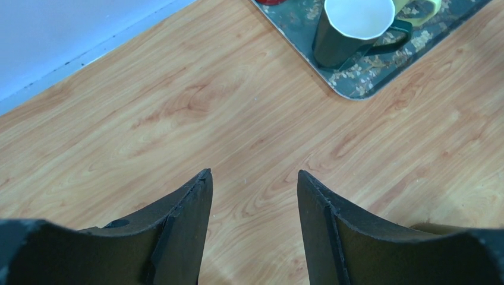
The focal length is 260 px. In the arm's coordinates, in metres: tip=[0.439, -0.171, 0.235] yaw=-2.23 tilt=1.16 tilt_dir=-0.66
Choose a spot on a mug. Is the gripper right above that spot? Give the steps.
Mug: at (356, 21)
Where the gripper would land: (255, 198)
Gap right in the picture ≈ 0.116 m
Gap up in the picture ≈ 0.195 m
Picture right, in the arm's axes = (cos(yaw), sin(yaw)) = (cos(-2.23), sin(-2.23)) = (-0.612, -0.790)
Picture up, in the arm's axes = (-sin(yaw), cos(yaw)) = (0.790, -0.612)
Move = gap right × picture right + gap up × picture up = 0.116 × (-0.612, -0.790) + 0.195 × (0.790, -0.612) = (0.083, -0.211) m
Target = tip + move = (0.439, -0.171) + (0.083, -0.211) = (0.522, -0.382) m
Length of the move = √(0.083² + (-0.211)²) = 0.227 m
Lined up (within 0.02 m)? 0.227 ≥ 0.02, so no
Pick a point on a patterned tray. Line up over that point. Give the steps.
Patterned tray: at (358, 82)
Where the gripper would land: (255, 198)
Gap right in the picture ≈ 0.159 m
Gap up in the picture ≈ 0.178 m
Picture right, in the arm's axes = (cos(yaw), sin(yaw)) = (cos(-2.23), sin(-2.23)) = (-0.612, -0.790)
Picture up, in the arm's axes = (-sin(yaw), cos(yaw)) = (0.790, -0.612)
Move = gap right × picture right + gap up × picture up = 0.159 × (-0.612, -0.790) + 0.178 × (0.790, -0.612) = (0.043, -0.235) m
Target = tip + move = (0.439, -0.171) + (0.043, -0.235) = (0.482, -0.406) m
Length of the move = √(0.043² + (-0.235)²) = 0.239 m
Lined up before moving (within 0.02 m)? 0.239 ≥ 0.02, so no
